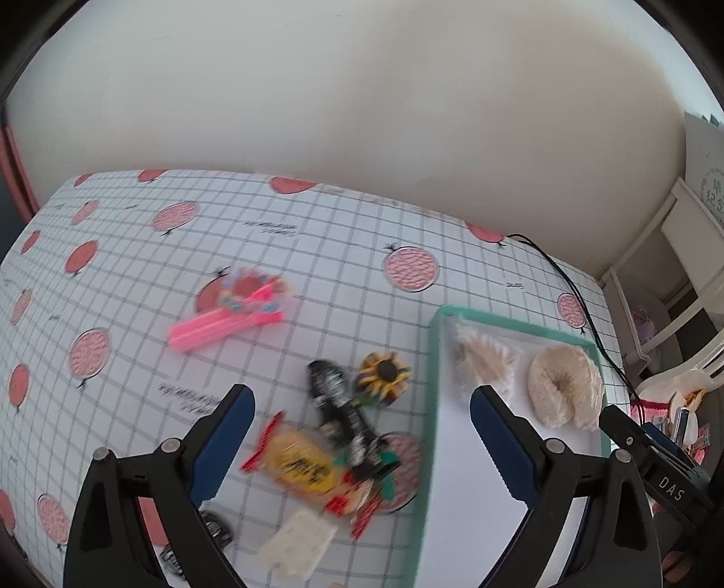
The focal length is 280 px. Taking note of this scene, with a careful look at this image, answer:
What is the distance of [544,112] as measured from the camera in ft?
0.784

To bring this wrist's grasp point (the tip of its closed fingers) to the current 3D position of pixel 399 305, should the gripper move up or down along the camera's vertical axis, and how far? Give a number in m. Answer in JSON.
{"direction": "up", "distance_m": 0.039}

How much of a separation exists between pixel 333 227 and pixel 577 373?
30.6 cm

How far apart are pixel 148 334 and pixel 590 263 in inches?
27.07

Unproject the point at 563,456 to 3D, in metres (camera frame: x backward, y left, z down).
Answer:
(-0.056, -0.058, 0.042)

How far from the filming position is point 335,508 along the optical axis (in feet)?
0.473

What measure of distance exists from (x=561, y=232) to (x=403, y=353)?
37.9cm

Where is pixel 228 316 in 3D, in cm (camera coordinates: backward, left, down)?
(-20.5, 10.5, 0.5)

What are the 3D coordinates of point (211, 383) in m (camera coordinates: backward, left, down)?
(-0.193, 0.119, 0.059)

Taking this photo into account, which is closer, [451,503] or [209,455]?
[209,455]

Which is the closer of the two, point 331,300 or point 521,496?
point 521,496

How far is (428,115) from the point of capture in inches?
11.19

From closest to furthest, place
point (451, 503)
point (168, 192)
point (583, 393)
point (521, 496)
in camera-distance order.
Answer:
point (521, 496) → point (451, 503) → point (583, 393) → point (168, 192)

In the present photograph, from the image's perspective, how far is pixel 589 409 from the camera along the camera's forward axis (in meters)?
0.185

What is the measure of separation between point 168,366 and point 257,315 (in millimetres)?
94

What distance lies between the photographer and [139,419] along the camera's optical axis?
16.2cm

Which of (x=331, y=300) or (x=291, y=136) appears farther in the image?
(x=291, y=136)

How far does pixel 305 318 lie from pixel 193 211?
21.9cm

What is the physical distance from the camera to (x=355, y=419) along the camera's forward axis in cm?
16.5

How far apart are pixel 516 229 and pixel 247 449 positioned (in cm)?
46.9

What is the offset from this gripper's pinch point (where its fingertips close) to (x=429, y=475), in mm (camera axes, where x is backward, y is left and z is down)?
(-32, -47, 79)

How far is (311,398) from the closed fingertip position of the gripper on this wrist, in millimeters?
87

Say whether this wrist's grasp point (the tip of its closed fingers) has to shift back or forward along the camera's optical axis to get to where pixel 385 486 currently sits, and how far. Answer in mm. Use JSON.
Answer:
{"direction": "forward", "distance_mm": 28}

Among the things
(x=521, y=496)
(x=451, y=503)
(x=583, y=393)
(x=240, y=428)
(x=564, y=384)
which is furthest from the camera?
(x=564, y=384)

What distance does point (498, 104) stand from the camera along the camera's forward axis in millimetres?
250

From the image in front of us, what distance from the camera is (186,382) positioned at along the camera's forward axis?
7.44 inches

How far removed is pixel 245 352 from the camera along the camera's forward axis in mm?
213
